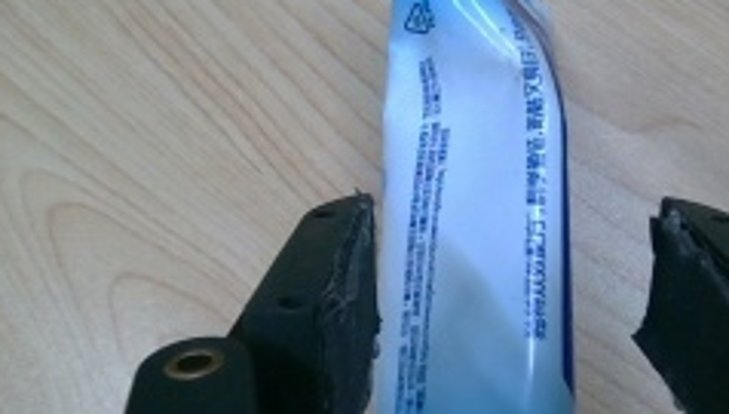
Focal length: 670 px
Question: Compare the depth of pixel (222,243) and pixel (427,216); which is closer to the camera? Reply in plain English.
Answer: Pixel (427,216) is closer to the camera.

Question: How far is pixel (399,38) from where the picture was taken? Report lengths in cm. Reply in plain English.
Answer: The camera is 14.9 centimeters from pixel (399,38).

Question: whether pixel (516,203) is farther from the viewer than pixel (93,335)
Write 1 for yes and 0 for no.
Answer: 0

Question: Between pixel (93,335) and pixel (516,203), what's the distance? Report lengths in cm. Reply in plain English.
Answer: ~11.1 centimeters

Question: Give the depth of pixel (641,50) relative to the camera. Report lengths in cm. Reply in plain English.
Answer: The depth is 17.4 centimeters.

